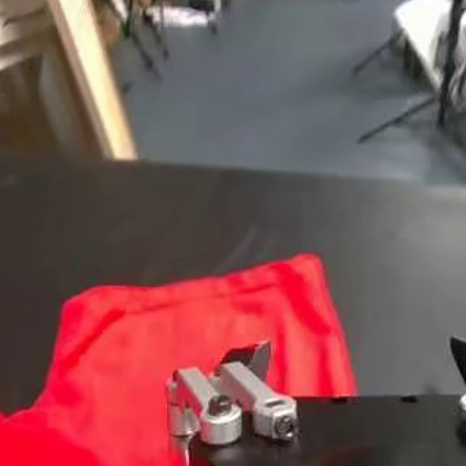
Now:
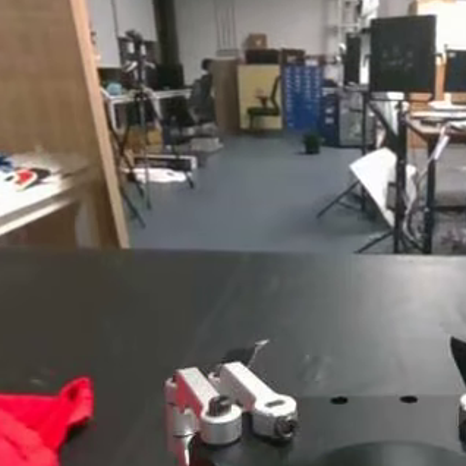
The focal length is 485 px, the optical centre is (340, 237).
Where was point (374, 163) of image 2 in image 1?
[423, 8]
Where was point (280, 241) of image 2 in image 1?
[310, 100]
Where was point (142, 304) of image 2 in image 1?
[10, 280]
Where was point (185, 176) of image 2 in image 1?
[207, 19]
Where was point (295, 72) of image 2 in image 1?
out of view
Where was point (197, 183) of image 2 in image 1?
[219, 28]
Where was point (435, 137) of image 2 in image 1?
out of view
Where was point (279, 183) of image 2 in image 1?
[312, 30]
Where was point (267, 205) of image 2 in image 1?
[297, 57]
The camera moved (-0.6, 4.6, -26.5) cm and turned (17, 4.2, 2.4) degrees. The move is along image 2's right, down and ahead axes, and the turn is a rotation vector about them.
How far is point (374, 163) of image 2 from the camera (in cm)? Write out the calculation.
Same point in image 1: (423, 8)
Lens distortion: small
Corrected for the turn = (423, 8) rotated by (-17, -4.2, -2.4) degrees = (375, 165)
Disparity in y = 165 - 163 = 2 px, too small to triangulate
Depth: about 329.9 cm
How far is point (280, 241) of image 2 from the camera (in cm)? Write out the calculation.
Same point in image 1: (310, 100)
Lens distortion: small
Corrected for the turn = (310, 100) rotated by (-17, -4.2, -2.4) degrees = (273, 249)
Disparity in y = 249 - 241 = 8 px, too small to triangulate
Depth: about 300.5 cm
